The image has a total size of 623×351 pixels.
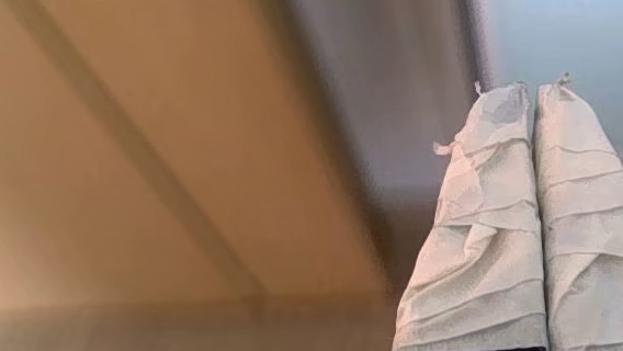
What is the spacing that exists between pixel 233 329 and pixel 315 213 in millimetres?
261

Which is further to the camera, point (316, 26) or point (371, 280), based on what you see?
point (371, 280)

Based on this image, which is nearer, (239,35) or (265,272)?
(239,35)

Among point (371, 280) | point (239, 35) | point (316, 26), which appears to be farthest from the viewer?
point (371, 280)

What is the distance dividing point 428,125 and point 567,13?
19.1cm

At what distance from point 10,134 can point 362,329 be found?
421 mm

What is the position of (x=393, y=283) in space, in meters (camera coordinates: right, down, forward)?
(0.096, 0.125, 0.823)

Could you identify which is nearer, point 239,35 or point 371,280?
point 239,35

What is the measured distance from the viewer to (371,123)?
0.753m

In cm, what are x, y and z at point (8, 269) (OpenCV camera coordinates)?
(-32.6, 10.2, 86.7)

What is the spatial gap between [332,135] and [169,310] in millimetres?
413

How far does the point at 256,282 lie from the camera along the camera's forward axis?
32.90 inches

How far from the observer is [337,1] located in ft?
2.036

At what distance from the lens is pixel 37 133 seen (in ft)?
2.112

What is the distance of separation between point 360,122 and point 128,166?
0.232 metres

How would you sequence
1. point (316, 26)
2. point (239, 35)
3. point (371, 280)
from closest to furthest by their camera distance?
point (239, 35) → point (316, 26) → point (371, 280)

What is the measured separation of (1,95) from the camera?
608mm

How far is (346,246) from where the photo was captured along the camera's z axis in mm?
748

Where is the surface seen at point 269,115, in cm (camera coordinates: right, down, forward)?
(-3.1, -4.8, 58.4)

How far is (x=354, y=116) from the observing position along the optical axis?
2.462 feet

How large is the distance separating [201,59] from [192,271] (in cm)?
34.8

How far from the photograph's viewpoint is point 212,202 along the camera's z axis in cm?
70.6

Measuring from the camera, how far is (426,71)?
685mm
